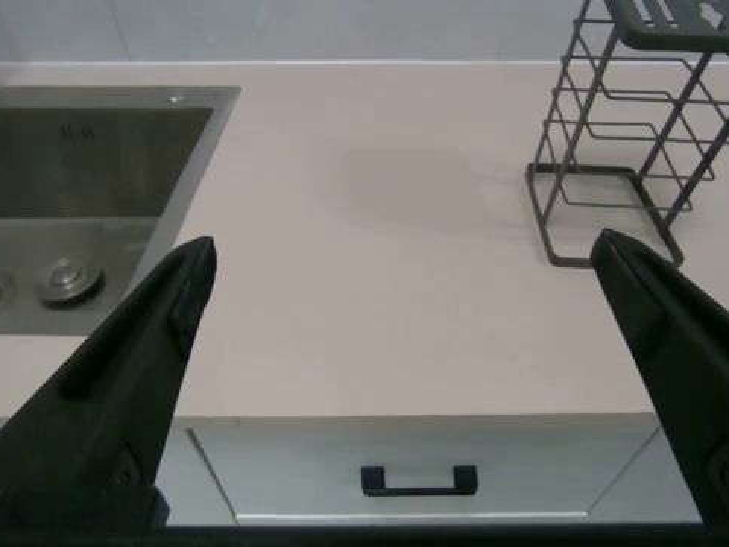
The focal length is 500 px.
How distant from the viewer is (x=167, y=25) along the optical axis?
0.699m

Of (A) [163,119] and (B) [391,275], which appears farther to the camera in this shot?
(A) [163,119]

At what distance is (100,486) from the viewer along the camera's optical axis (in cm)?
7.0

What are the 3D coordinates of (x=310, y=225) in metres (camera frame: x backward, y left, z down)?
(-0.461, 0.051, -0.044)

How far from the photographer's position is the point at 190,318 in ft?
0.356

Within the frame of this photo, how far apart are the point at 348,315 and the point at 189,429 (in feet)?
0.453

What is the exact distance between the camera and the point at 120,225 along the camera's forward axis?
2.361 feet

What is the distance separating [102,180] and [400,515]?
0.585 metres

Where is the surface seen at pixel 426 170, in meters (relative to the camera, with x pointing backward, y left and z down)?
(-0.527, -0.065, -0.109)

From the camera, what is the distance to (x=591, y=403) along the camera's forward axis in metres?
0.326

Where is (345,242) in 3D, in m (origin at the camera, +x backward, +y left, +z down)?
(-0.444, 0.018, -0.028)

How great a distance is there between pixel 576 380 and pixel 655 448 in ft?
0.342

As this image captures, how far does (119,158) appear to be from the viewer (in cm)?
66.9

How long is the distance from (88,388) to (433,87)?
2.199 feet

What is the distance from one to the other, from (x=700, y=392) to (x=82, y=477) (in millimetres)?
100

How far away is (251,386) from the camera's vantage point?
1.101ft

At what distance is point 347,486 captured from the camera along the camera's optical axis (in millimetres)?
428

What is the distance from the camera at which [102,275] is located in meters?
0.649

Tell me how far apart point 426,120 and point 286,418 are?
0.421 m

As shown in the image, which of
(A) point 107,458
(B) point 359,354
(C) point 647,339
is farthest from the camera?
(B) point 359,354

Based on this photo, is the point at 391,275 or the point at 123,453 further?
the point at 391,275

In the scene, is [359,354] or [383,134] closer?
[359,354]

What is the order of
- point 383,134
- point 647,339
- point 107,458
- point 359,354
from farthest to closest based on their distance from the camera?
point 383,134 → point 359,354 → point 647,339 → point 107,458
